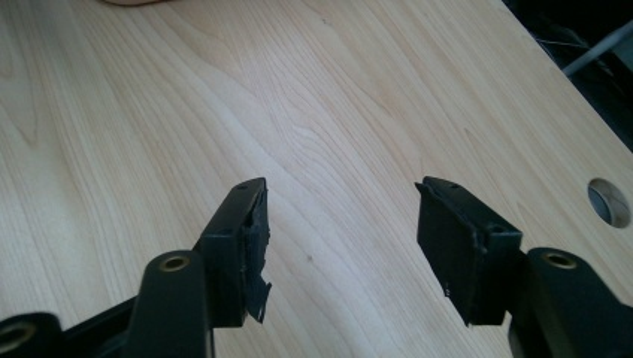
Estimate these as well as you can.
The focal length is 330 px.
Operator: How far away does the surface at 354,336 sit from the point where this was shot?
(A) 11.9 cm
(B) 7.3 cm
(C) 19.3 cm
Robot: C
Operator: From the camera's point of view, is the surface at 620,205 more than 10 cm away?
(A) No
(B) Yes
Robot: B
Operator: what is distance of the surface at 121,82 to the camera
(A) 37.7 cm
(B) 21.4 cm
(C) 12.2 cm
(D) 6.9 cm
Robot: B
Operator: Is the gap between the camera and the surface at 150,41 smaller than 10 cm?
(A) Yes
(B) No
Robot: B
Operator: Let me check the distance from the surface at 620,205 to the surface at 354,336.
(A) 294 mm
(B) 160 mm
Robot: A
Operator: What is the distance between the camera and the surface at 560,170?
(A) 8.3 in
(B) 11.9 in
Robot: B
